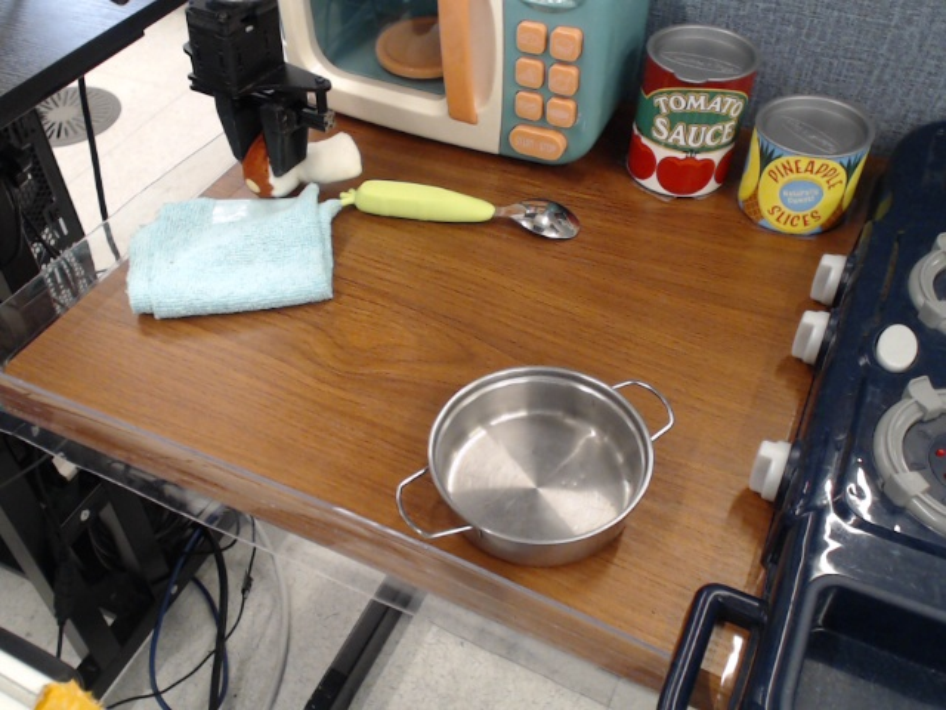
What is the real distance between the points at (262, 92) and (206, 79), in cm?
4.2
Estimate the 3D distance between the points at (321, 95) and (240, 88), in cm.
4.5
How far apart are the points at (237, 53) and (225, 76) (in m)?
0.014
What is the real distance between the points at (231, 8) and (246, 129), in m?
0.094
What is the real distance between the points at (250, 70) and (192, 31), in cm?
3.5
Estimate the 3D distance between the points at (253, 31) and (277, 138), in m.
0.063
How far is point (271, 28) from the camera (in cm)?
50.6
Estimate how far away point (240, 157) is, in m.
0.564
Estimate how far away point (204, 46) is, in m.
0.489
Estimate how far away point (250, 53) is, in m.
0.499
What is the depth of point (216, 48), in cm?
48.6
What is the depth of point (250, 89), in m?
0.505
